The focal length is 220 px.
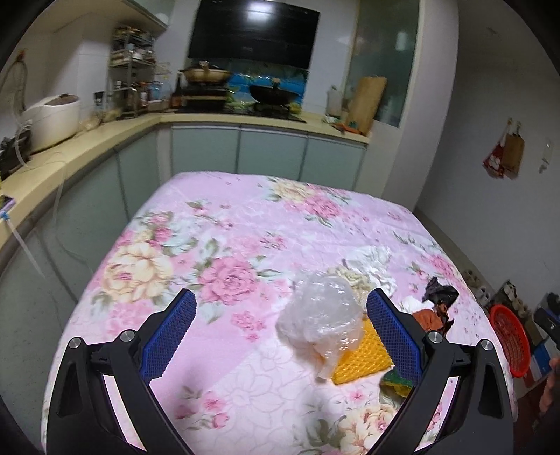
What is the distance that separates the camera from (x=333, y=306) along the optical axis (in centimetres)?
16.4

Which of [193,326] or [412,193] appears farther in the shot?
[412,193]

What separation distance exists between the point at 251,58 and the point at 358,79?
0.766 meters

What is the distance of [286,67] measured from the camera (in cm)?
124.4

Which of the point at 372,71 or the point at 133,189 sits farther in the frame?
the point at 372,71

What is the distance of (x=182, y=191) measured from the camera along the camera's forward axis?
39.7 centimetres

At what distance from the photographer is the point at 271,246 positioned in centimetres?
32.9

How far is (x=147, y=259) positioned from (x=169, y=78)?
60.59 inches

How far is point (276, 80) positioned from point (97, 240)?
1.262 m

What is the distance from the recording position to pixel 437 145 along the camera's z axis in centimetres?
91.9

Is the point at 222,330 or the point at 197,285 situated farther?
the point at 197,285

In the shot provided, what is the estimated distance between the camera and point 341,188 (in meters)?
1.320

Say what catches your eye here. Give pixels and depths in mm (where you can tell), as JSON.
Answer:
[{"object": "crumpled clear plastic bag", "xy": [320, 320]}, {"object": "black crumpled bag", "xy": [439, 294], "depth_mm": 238}, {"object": "table", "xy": [217, 224], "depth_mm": 343}, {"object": "rice cooker", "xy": [52, 119]}, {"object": "orange-brown wrapper", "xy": [432, 316], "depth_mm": 197}]

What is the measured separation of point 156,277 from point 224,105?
1.174m

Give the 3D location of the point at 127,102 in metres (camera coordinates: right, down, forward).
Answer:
(-0.853, -0.733, 0.817)

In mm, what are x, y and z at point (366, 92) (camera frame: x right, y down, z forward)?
(544, -876, 1064)

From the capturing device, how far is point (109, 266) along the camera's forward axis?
22.6 cm

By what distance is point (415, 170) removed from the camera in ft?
3.301
